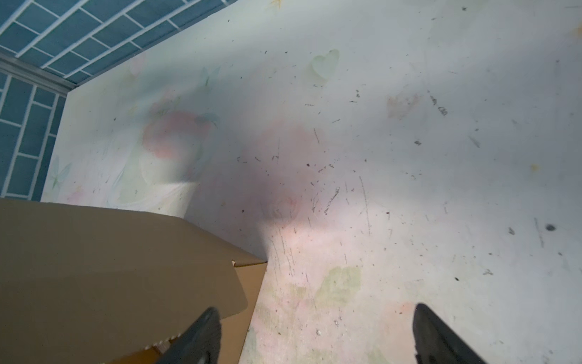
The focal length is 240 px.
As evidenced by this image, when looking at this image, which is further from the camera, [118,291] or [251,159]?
[251,159]

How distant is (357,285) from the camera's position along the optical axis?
0.206 meters

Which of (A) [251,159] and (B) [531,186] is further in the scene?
(A) [251,159]

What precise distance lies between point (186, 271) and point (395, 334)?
0.540ft

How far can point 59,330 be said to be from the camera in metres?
0.106

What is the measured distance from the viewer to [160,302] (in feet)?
0.466

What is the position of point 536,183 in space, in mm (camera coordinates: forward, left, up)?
(155, -176, -1)

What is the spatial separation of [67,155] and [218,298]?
632 mm

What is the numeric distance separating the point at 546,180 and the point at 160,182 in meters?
0.445

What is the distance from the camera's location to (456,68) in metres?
0.198

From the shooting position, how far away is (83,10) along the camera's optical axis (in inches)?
18.71

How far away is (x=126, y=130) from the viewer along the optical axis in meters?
0.477

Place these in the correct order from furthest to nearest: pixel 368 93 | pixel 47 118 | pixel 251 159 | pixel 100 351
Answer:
pixel 47 118 → pixel 251 159 → pixel 368 93 → pixel 100 351

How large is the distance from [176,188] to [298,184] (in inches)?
8.05

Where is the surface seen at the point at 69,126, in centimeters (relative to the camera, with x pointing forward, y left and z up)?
(61.8, 52.0, 12.4)

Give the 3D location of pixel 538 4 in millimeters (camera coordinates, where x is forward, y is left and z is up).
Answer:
(175, -200, 135)

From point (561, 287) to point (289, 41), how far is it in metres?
0.338

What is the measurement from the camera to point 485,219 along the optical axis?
6.57 inches

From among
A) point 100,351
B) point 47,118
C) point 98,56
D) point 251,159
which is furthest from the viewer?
point 47,118

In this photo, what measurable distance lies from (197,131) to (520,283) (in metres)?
0.388

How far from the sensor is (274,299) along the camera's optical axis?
24.5 centimetres

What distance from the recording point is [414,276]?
0.184 meters
